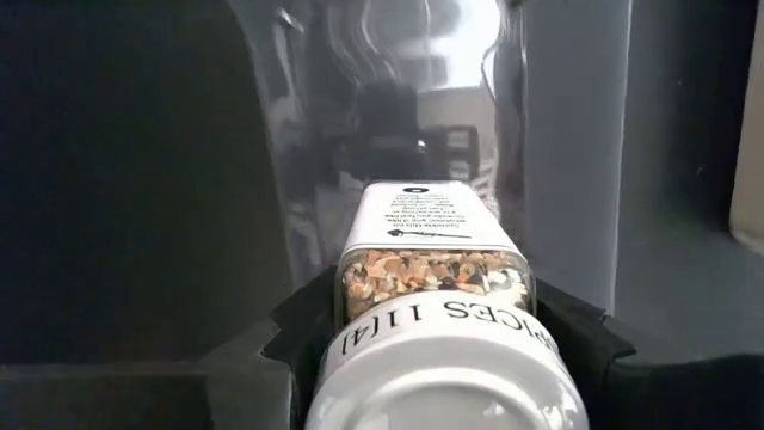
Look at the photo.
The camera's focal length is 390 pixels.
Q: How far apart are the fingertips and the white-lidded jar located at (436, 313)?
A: 45 mm from the fingertips.
